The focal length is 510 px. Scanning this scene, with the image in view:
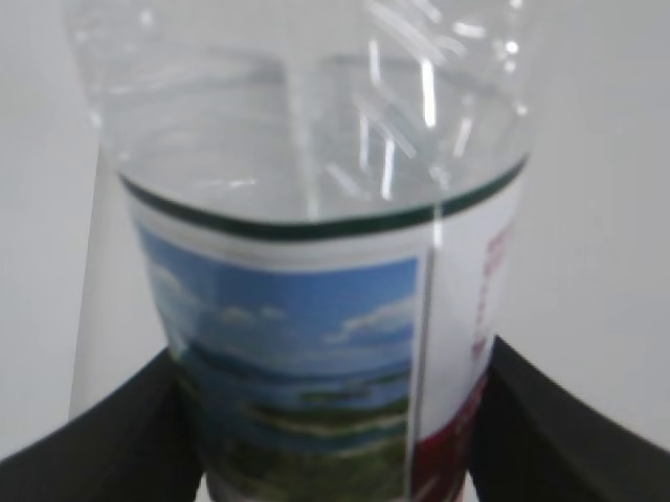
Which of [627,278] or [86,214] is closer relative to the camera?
[627,278]

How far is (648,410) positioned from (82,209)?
402 millimetres

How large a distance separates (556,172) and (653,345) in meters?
0.103

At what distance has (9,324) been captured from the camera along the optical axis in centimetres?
37.4

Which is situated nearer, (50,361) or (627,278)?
(627,278)

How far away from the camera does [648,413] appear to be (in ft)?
0.874

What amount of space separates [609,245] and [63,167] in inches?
15.55

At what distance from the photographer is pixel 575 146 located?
28.8cm

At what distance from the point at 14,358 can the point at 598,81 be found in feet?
1.409

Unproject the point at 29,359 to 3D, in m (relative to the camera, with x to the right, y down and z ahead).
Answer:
(-0.233, 0.097, 0.393)

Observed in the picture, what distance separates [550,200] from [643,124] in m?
0.060

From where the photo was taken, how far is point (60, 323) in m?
0.410

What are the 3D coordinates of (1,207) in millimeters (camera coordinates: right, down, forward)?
(-242, -18, 373)

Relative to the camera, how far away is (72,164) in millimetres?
412

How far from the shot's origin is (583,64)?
291 millimetres

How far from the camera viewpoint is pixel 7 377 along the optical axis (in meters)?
0.374

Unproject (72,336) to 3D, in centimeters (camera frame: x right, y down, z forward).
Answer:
(-20.7, 8.2, 40.6)

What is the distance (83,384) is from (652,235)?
385 millimetres

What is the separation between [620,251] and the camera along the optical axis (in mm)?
276

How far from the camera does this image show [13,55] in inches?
15.42
